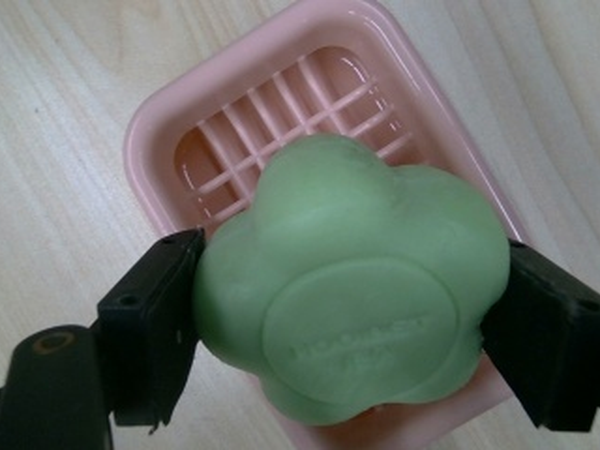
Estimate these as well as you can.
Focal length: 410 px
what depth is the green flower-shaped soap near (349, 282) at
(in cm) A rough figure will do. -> Approx. 7 centimeters
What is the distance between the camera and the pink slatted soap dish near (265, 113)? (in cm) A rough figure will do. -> Approx. 12 centimeters
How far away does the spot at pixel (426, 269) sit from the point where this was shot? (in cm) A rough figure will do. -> Approx. 7 centimeters
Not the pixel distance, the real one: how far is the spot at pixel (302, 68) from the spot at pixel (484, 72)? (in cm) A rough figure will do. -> Approx. 6 centimeters
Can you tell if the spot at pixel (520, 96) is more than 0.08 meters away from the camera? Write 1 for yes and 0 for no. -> 1
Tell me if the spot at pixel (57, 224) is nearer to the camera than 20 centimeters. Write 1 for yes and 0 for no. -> 1
